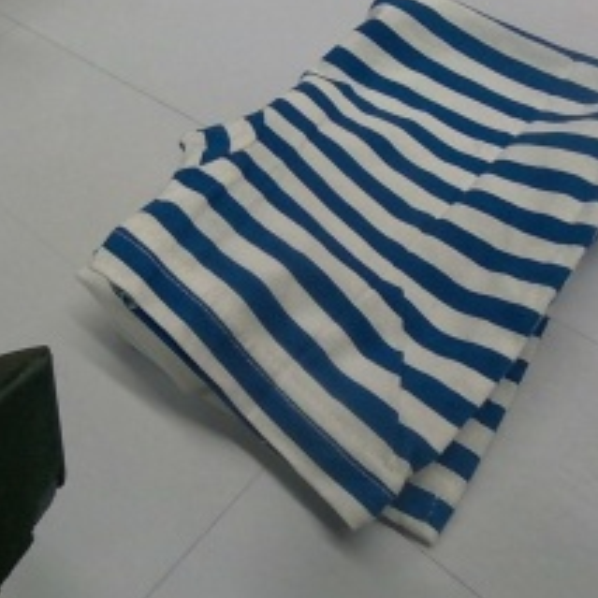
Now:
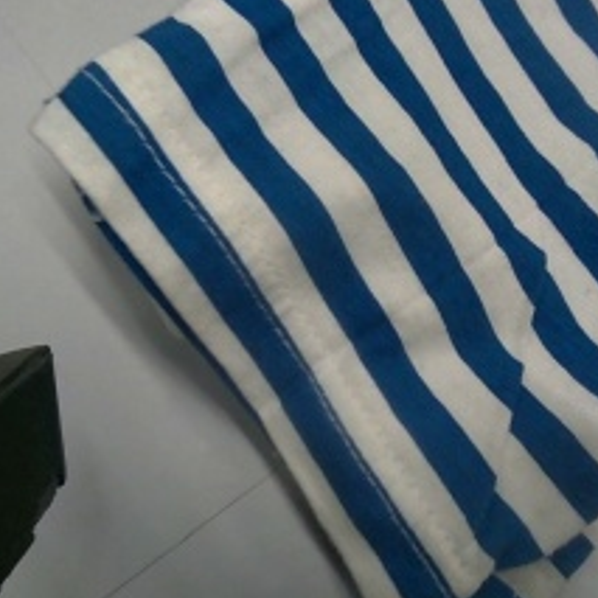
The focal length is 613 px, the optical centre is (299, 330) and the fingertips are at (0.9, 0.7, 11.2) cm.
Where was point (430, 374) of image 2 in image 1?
[347, 368]
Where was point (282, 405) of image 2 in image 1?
[260, 408]
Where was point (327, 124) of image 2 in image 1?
[255, 239]
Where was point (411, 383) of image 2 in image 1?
[336, 375]
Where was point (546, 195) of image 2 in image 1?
[396, 258]
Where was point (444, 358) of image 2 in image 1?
[353, 357]
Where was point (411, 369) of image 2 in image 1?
[335, 367]
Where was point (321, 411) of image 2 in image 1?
[286, 404]
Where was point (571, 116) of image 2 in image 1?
[402, 214]
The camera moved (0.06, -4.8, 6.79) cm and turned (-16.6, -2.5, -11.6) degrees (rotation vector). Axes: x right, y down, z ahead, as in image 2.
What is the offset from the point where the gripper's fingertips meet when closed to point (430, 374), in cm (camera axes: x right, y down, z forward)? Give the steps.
In image 1: (347, 368)
Lens distortion: small
With the camera's turn undone = (347, 368) rotated by (16.6, 2.5, 11.6) degrees = (385, 201)
Shift in y = 201 - 374 = -173 px
Pixels from centre = 201 - 330 = -129 px
Depth = (focal length * move down - pixels from centre * move ahead) / shift = (613 * (-4.8) - (-129) * 6.79) / (-173) = (-2942.4 - (-875.91)) / (-173) = -2066.49 / (-173) = 11.9 cm
Right of the camera = (x - centre x) * depth / focal length = (430 - 299) * 11.9 / 613 = 2.5 cm
Down from the camera = (y - centre y) * depth / focal length = (374 - 330) * 11.9 / 613 = 0.9 cm
From the fingertips = (right, down, depth) - fingertips = (2.5, 0.9, 11.9) - (0.9, 0.7, 11.2) = (1.6, 0.2, 0.7) cm
Would the fingertips close on that exact spot? maybe
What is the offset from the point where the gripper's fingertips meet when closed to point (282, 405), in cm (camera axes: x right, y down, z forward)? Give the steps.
In image 1: (260, 408)
Lens distortion: small
With the camera's turn undone = (260, 408) rotated by (16.6, 2.5, 11.6) degrees = (290, 223)
Shift in y = 223 - 405 = -182 px
Pixels from centre = 223 - 330 = -107 px
Depth = (focal length * move down - pixels from centre * move ahead) / shift = (613 * (-4.8) - (-107) * 6.79) / (-182) = (-2942.4 - (-726.53)) / (-182) = -2215.87 / (-182) = 12.2 cm
Right of the camera = (x - centre x) * depth / focal length = (282 - 299) * 12.2 / 613 = -0.3 cm
Down from the camera = (y - centre y) * depth / focal length = (405 - 330) * 12.2 / 613 = 1.5 cm
From the fingertips = (right, down, depth) - fingertips = (-0.3, 1.5, 12.2) - (0.9, 0.7, 11.2) = (-1.2, 0.8, 1.0) cm
Would the fingertips close on that exact spot? maybe
